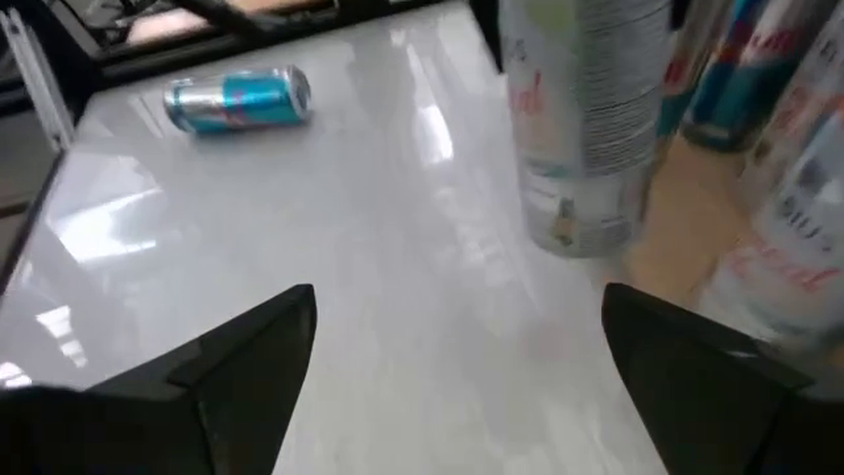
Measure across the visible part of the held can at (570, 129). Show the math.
Physical size ≈ 5.2 cm
Edge pixels: (513, 129), (657, 129)
Apparent size = 657 - 513 = 144 px
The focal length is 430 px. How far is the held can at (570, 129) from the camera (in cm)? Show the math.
Distance = focal length × physical size / apparent size = 430 × 5.2 / 144 = 15.5 cm
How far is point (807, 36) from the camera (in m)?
0.211
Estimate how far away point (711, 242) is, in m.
0.240
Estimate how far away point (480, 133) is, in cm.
39.0
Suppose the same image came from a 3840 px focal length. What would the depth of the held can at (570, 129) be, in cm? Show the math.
Distance = focal length × physical size / apparent size = 3840 × 5.2 / 144 = 138.7 cm
